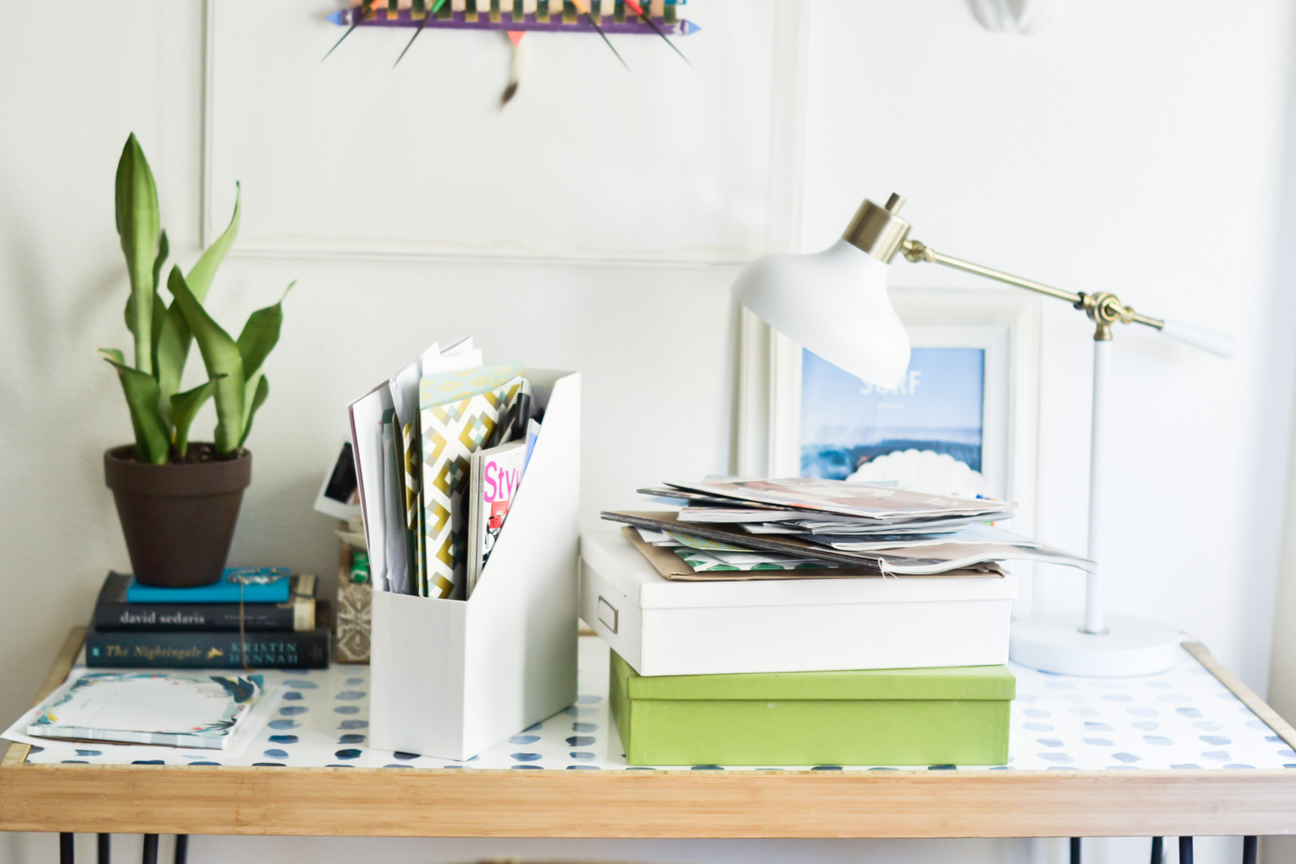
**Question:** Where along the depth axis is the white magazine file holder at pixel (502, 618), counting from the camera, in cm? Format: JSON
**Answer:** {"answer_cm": 133.6}

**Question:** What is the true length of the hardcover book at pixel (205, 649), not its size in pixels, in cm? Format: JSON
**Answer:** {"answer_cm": 23.5}

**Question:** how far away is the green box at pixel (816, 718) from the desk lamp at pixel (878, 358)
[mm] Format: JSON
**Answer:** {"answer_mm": 331}

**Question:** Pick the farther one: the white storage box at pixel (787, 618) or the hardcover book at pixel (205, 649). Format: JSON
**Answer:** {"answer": "hardcover book"}

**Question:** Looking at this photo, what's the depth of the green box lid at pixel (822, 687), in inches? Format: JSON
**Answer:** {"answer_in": 51.5}

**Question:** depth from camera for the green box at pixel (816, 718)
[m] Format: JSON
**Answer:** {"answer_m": 1.313}

